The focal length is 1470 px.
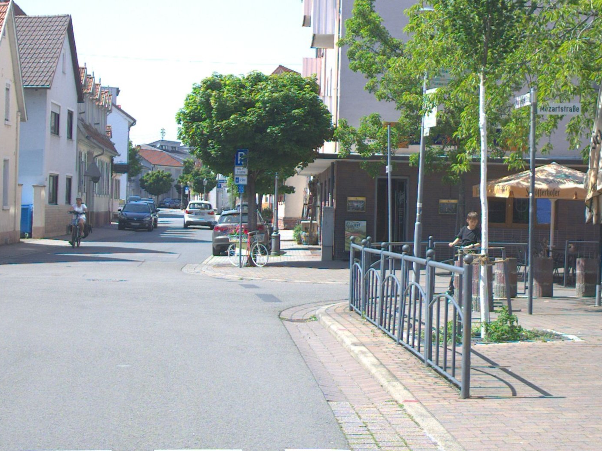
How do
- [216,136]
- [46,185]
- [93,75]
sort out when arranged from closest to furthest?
[216,136], [46,185], [93,75]

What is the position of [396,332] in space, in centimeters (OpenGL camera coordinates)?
(104, -115, -1606)

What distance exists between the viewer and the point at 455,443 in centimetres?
894

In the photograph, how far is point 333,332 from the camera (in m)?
18.3

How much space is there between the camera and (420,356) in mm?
13944

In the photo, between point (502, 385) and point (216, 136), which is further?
point (216, 136)

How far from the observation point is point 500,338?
15.4m

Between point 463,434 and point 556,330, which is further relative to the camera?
point 556,330

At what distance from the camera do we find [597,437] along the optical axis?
29.8 feet

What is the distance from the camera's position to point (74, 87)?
198ft

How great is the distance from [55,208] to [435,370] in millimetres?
45060

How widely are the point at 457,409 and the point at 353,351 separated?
5.14m

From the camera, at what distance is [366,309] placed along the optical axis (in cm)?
2128

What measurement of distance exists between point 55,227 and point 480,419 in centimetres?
4782

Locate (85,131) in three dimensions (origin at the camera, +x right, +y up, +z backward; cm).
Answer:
(-946, 412, -6466)

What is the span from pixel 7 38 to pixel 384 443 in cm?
3910

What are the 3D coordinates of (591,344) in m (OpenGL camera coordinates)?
(2.87, -1.17, -14.65)

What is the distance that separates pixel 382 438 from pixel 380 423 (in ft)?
2.54

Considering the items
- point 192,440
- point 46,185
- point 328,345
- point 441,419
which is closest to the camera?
point 192,440

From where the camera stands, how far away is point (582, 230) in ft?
133

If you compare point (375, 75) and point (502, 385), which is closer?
point (502, 385)

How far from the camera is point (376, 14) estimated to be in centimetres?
3505

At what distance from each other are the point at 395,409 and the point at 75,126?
170ft
